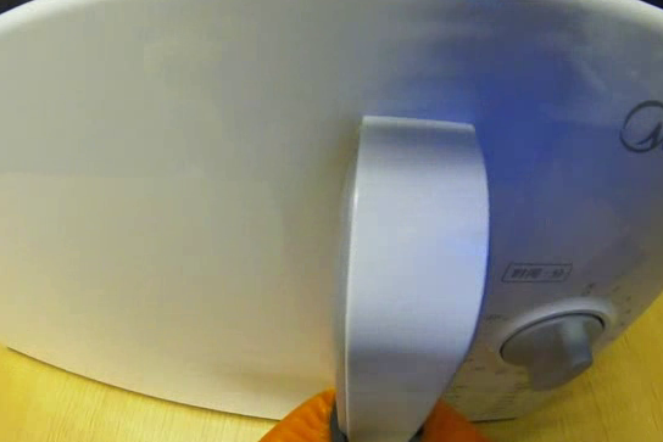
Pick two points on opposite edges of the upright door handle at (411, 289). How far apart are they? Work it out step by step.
Actual size ≈ 2.0 cm
Opposite edges: (343, 285), (483, 294)
Size in the image = √((483 - 343)² + (294 - 285)²) = 140 px
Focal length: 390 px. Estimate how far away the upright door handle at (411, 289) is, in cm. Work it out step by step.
Distance from the camera = focal length · actual size / size in the image = 390 · 2.0 / 140 = 5.6 cm
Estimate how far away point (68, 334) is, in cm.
14.0
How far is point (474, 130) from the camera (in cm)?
6.4
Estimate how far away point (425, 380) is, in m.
0.065
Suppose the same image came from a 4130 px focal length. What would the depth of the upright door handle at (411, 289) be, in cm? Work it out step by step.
Distance from the camera = focal length · actual size / size in the image = 4130 · 2.0 / 140 = 59.0 cm
